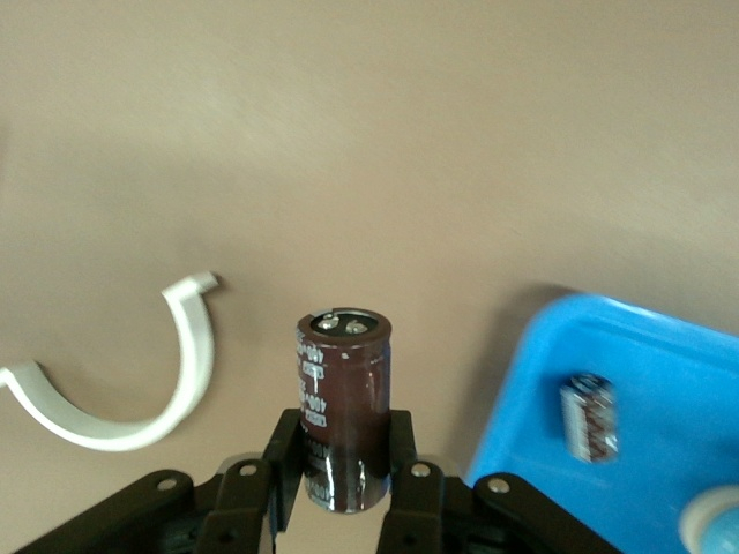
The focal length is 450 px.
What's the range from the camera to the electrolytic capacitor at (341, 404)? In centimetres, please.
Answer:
13.3cm, roughly.
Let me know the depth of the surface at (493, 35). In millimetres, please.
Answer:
Its depth is about 263mm.
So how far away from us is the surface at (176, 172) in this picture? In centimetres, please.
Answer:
The depth is 30.5cm.
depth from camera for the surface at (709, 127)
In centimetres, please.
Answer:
The surface at (709, 127) sits about 25.6cm away.
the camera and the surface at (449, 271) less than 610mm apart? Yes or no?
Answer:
yes
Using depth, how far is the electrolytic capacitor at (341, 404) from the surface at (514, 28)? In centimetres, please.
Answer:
I'd say 24.3cm.
